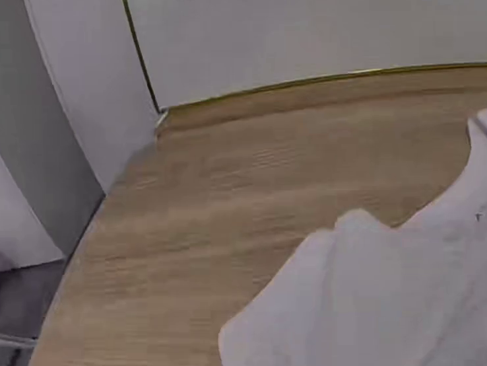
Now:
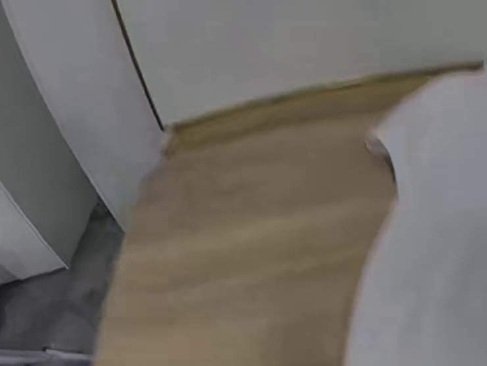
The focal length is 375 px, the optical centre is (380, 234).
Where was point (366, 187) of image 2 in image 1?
[351, 170]
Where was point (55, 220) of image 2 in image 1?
[55, 209]
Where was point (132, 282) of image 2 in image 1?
[98, 252]
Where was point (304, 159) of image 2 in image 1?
[294, 142]
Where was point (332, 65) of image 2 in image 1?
[335, 56]
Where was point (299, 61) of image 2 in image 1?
[302, 50]
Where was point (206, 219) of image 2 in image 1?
[183, 194]
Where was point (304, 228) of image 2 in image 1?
[282, 207]
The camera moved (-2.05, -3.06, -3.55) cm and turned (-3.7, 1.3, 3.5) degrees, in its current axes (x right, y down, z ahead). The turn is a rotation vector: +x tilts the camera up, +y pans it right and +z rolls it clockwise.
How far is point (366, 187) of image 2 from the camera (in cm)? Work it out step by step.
Same point in image 1: (351, 170)
Lens distortion: small
Without the rotation = (351, 170) rotated by (3.7, -1.3, -3.5) degrees = (337, 147)
Parallax in y = 147 - 187 = -40 px
Pixels from centre = 147 - 234 = -87 px
Depth = (focal length × move down - pixels from centre × move ahead) / parallax = (375 × (-3.06) - (-87) × (-3.55)) / (-40) = (-1147.5 - 308.85) / (-40) = -1456.35 / (-40) = 36.4 cm
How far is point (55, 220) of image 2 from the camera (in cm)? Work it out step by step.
Same point in image 1: (55, 209)
Lens distortion: too large to triangulate
Depth ≈ 122.9 cm
